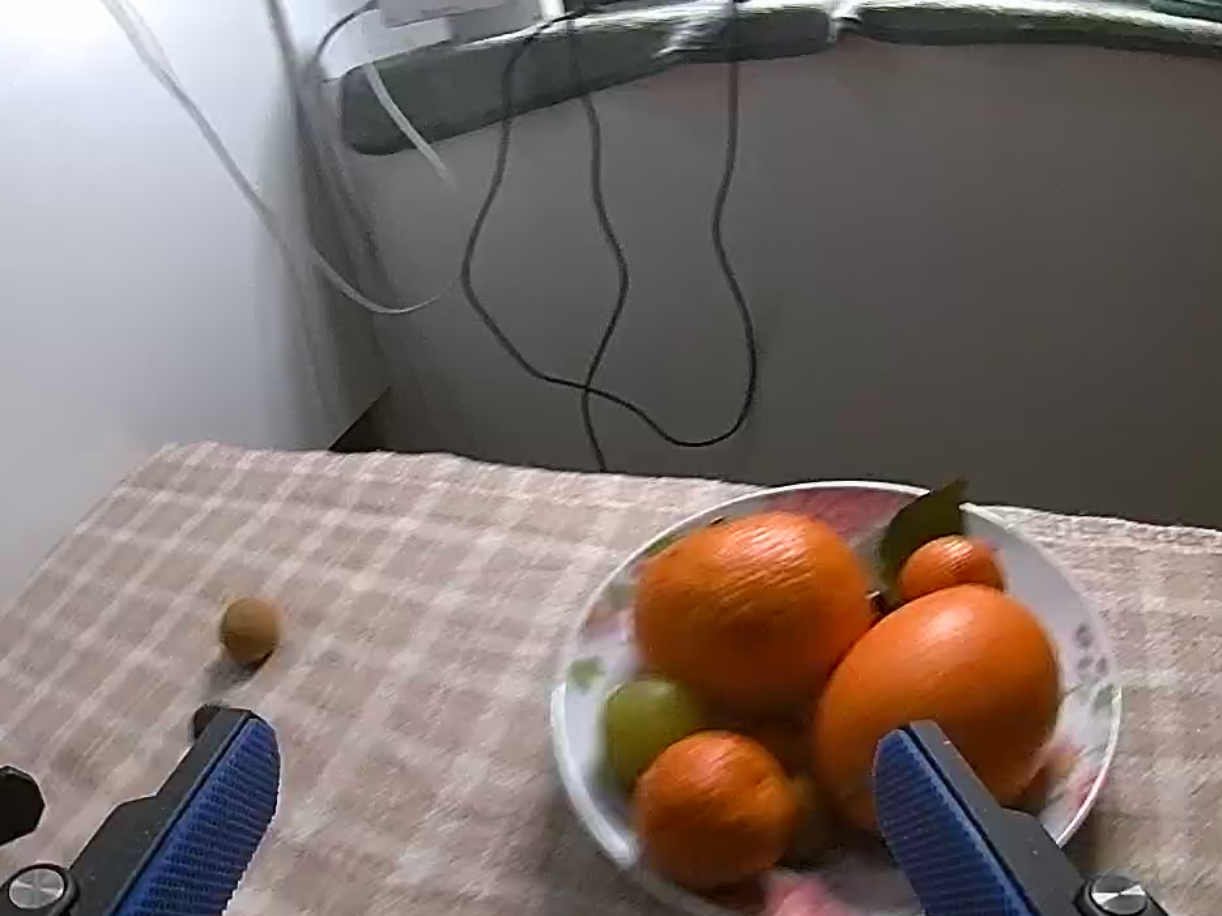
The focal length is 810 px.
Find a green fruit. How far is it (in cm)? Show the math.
Location: (648, 716)
Endpoints: (604, 758), (680, 688)
Apparent size = √((680 - 604)² + (758 - 688)²) = 103 px
Actual size ≈ 2.9 cm
Depth = focal length · actual size / apparent size = 810 · 2.9 / 103 = 22.8 cm
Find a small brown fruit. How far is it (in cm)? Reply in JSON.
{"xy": [250, 629], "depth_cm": 33.0}
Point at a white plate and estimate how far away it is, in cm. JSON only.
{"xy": [1081, 791], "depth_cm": 17.7}
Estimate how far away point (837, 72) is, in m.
0.465
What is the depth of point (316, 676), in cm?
32.1
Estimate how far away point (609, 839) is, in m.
0.203
